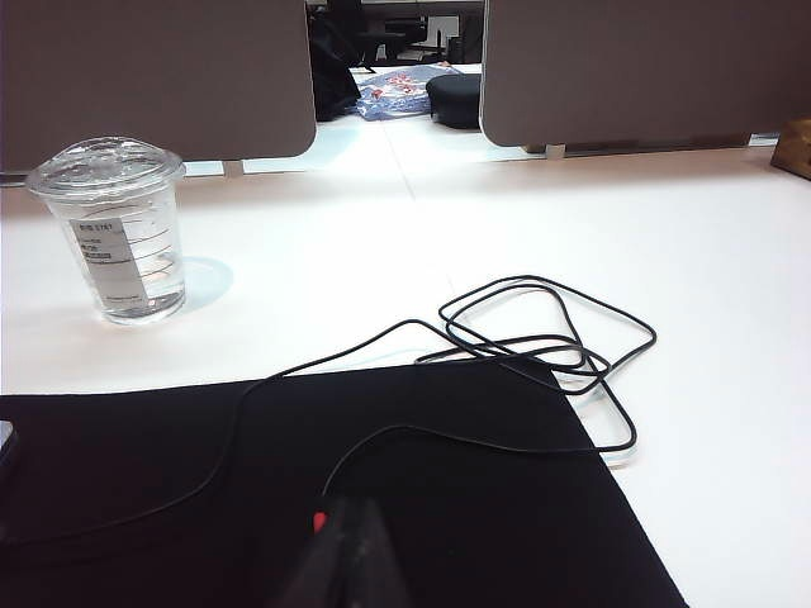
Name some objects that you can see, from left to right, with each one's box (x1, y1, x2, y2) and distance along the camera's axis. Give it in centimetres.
- black cable: [0, 275, 656, 548], 38.5 cm
- black mat: [0, 361, 684, 608], 26.4 cm
- clear plastic cup: [27, 137, 185, 324], 36.3 cm
- black backpack: [308, 13, 360, 122], 91.2 cm
- clear plastic bag: [356, 65, 460, 120], 97.5 cm

